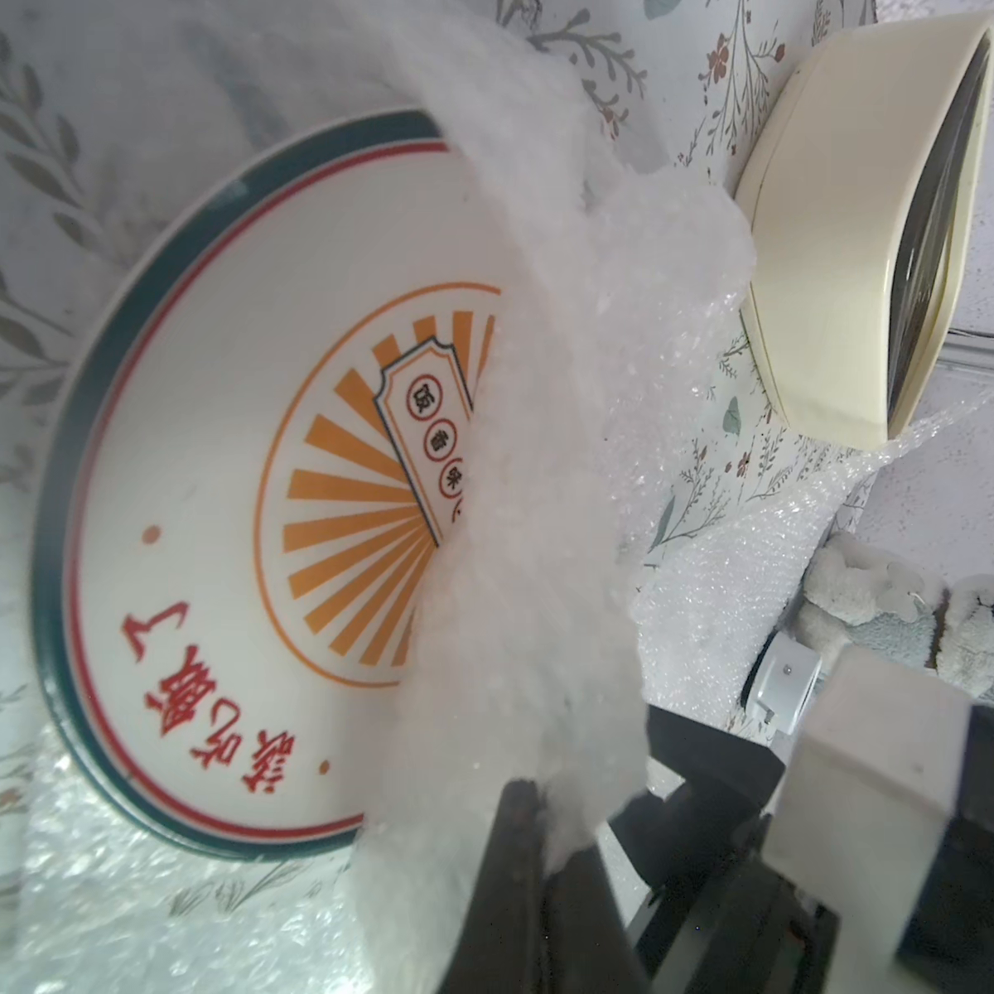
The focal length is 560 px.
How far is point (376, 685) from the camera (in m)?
0.153
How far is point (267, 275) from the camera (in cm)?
10.4
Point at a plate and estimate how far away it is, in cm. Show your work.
Pixel: (253, 491)
Endpoints: (146, 826), (368, 116)
Size in the image = sqrt((368 - 146)^2 + (826 - 116)^2) = 744 px
Actual size: about 14.6 cm
Depth = focal length * actual size / size in the image = 560 * 14.6 / 744 = 11.0 cm
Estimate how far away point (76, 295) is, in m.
0.089
